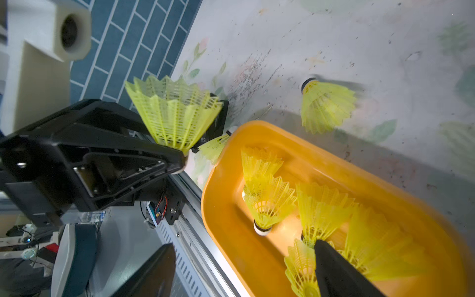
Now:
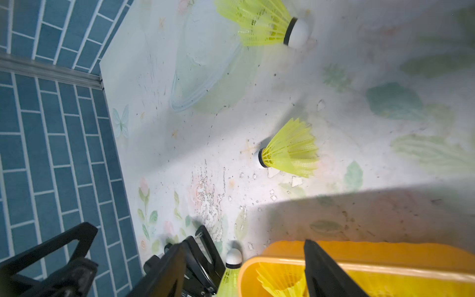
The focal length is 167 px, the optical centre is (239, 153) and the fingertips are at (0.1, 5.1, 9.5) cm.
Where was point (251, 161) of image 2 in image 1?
[308, 71]
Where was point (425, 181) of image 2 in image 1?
[438, 168]
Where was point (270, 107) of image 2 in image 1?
[366, 33]
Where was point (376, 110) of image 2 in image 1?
[460, 88]
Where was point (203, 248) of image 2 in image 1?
[216, 114]
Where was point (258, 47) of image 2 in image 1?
out of view
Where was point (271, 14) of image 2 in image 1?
out of view
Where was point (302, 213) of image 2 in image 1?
[313, 136]
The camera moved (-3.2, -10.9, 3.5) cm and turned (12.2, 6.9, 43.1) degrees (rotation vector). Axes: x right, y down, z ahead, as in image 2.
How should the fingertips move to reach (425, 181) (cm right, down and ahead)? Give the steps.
In image 1: (438, 168)
Lens distortion: small
Without the rotation = (438, 168) rotated by (-12.2, -6.9, -43.1) degrees = (366, 83)
Shift in y = 83 - 181 = -98 px
Pixels from centre = 83 - 153 = -70 px
Depth = (focal length * move down - pixels from centre * move ahead) / shift = (167 * (-10.9) - (-70) * 3.5) / (-98) = (-1820.3 - (-245)) / (-98) = -1575.3 / (-98) = 16.1 cm
Right of the camera: about 18.0 cm
Down from the camera: about 2.5 cm
From the fingertips = (right, down, depth) - fingertips = (18.0, 2.5, 16.1) - (0.1, 5.1, 9.5) = (17.9, -2.6, 6.6) cm
Between the fingers? no
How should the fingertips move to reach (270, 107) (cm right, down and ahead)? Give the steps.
In image 1: (366, 33)
Lens distortion: small
Without the rotation = (366, 33) rotated by (-12.2, -6.9, -43.1) degrees = (242, 46)
Shift in y = 46 - 107 = -61 px
Pixels from centre = 46 - 153 = -107 px
Depth = (focal length * move down - pixels from centre * move ahead) / shift = (167 * (-10.9) - (-107) * 3.5) / (-61) = (-1820.3 - (-374.5)) / (-61) = -1445.8 / (-61) = 23.7 cm
Right of the camera: about 4.4 cm
Down from the camera: about -6.1 cm
From the fingertips = (right, down, depth) - fingertips = (4.4, -6.1, 23.7) - (0.1, 5.1, 9.5) = (4.3, -11.2, 14.2) cm
Between the fingers? no
